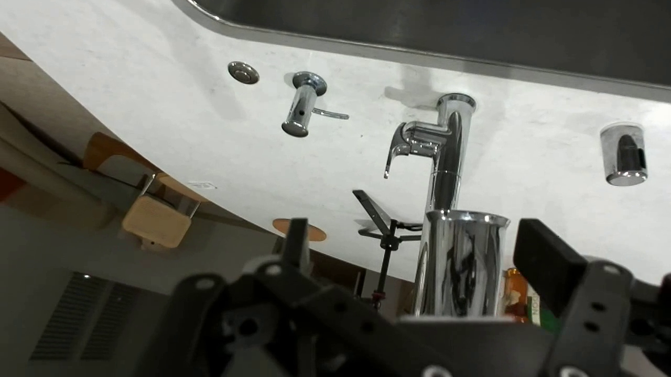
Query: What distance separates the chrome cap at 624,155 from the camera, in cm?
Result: roughly 46.6 centimetres
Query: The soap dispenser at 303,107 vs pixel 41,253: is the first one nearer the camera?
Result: yes
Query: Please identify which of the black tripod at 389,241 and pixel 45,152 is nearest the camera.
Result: the black tripod at 389,241
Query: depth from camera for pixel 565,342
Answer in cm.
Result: roughly 7.8 centimetres
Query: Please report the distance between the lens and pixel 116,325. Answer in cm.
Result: roughly 579.2 centimetres
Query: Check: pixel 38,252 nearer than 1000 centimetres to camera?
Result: yes
